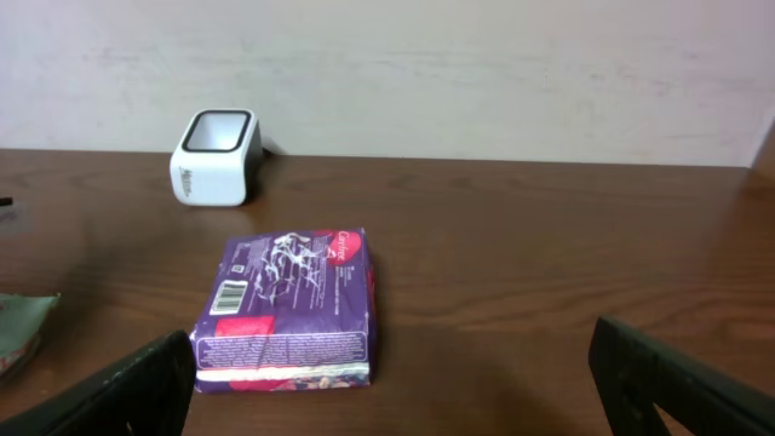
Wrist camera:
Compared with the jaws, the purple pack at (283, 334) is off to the left.
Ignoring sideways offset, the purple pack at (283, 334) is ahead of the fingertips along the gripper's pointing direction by 11.8 cm.
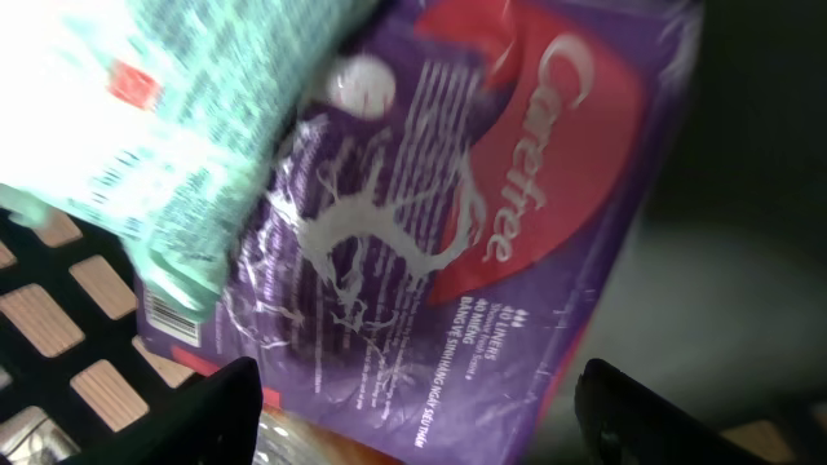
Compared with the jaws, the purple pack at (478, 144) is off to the right.
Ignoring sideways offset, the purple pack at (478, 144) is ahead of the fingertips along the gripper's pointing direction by 0.9 cm.
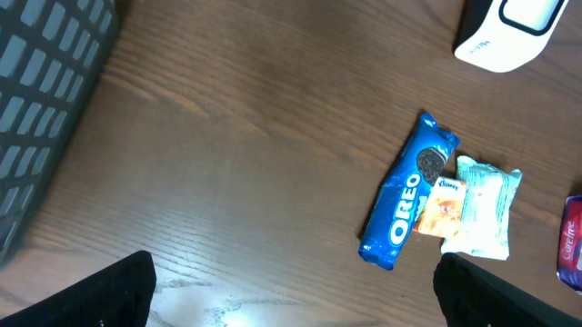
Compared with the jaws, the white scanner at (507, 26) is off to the right.
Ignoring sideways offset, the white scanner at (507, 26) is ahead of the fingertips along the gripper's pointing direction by 30.6 cm.
